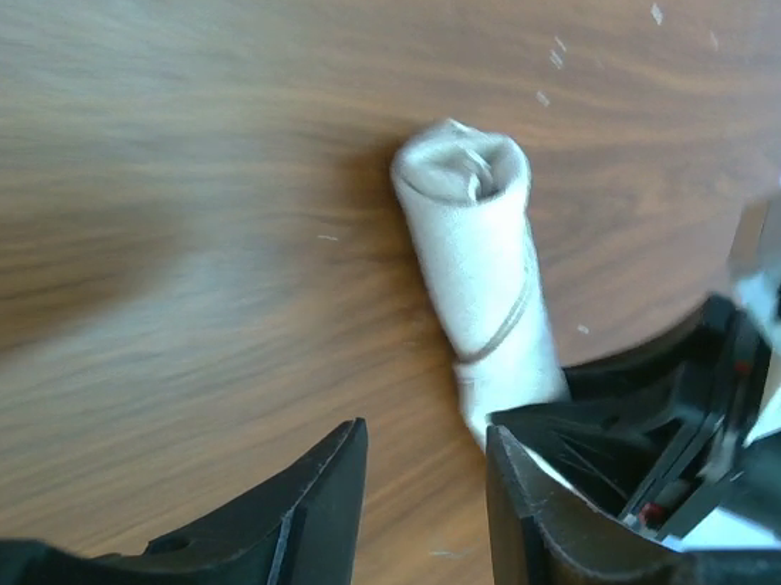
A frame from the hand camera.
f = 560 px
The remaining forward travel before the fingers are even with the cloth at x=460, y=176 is 10 cm.
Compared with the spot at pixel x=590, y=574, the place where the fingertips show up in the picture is higher.
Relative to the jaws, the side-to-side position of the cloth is 1 cm to the right.
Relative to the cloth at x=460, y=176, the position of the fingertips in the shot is lower.
